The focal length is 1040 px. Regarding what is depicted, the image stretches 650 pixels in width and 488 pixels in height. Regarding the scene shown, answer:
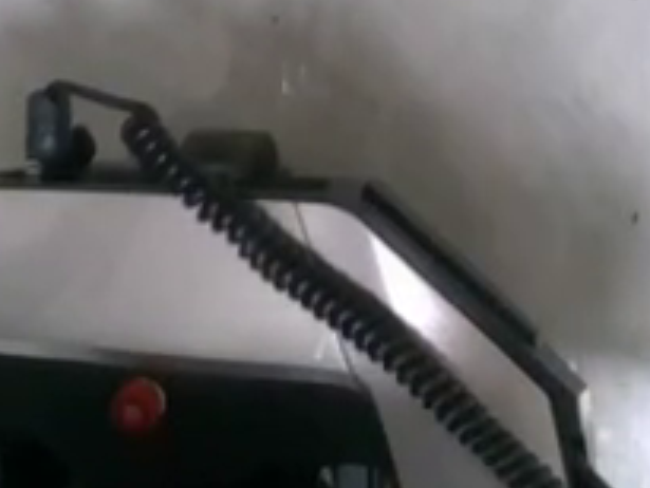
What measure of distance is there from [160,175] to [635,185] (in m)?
0.357

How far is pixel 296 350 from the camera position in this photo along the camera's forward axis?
525mm

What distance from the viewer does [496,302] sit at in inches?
20.89

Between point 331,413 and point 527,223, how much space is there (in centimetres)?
27.4

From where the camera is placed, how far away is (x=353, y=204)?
51.1 cm

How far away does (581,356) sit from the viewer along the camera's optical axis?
76.1cm

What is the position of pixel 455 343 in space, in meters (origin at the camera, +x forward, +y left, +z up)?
(0.514, -0.062, -0.048)

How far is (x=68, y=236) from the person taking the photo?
21.04 inches

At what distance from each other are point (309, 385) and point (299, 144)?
26.9 centimetres

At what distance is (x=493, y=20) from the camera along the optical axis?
27.92 inches

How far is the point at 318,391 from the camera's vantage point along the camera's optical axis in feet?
1.737

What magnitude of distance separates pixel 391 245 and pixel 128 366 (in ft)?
0.507

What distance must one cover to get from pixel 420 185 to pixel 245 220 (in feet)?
0.881

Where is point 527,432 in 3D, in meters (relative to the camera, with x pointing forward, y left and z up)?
(0.522, -0.098, -0.092)

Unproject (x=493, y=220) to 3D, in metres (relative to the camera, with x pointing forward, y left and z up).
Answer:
(0.749, -0.117, 0.017)

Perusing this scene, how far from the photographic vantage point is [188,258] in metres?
0.523

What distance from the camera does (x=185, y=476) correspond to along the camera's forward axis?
0.559m
